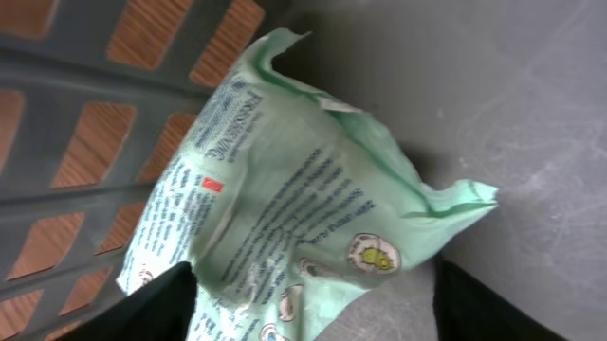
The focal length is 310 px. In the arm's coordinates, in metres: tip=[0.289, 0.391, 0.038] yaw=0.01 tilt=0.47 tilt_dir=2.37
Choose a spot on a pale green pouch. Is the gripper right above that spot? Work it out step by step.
Pale green pouch: pixel (296, 208)
Where the gripper would land: (301, 280)
Offset right in the image ≈ 0.002 m
Offset up in the image ≈ 0.025 m
Image right, in the arm's axes = (cos(yaw), sin(yaw)) = (cos(0.01), sin(0.01)) = (1.000, 0.010)
Image up, in the arm's axes = (-sin(yaw), cos(yaw)) = (-0.010, 1.000)
Move = offset right × image right + offset up × image up = 0.002 × (1.000, 0.010) + 0.025 × (-0.010, 1.000) = (0.002, 0.025) m
New position = tip + move = (0.289, 0.391) + (0.002, 0.025) = (0.291, 0.416) m
Length of the move = √(0.002² + 0.025²) = 0.025 m
Lined up (within 0.02 m)? 0.025 ≥ 0.02, so no
